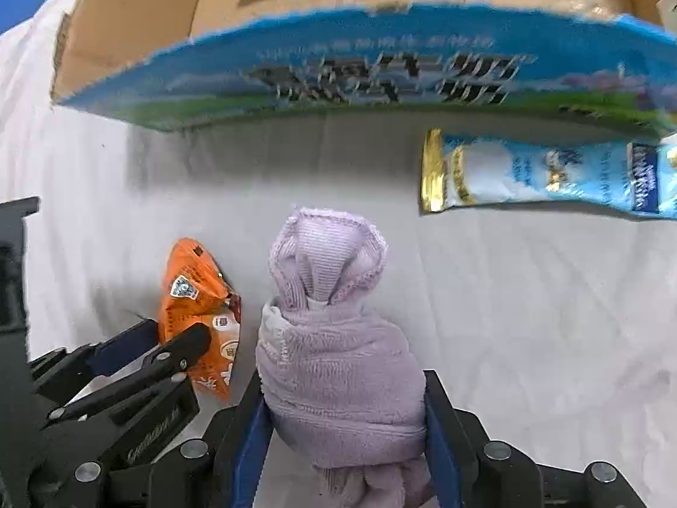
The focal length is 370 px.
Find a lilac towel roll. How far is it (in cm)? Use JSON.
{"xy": [342, 378], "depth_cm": 9.8}
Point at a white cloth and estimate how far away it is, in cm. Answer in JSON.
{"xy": [653, 348], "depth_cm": 16.1}
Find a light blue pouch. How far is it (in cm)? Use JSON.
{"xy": [642, 179], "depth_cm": 14.8}
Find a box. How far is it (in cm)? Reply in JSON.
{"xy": [171, 38], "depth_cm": 20.2}
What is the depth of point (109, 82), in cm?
11.9
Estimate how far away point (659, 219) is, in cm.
15.5
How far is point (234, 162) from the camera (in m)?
0.221
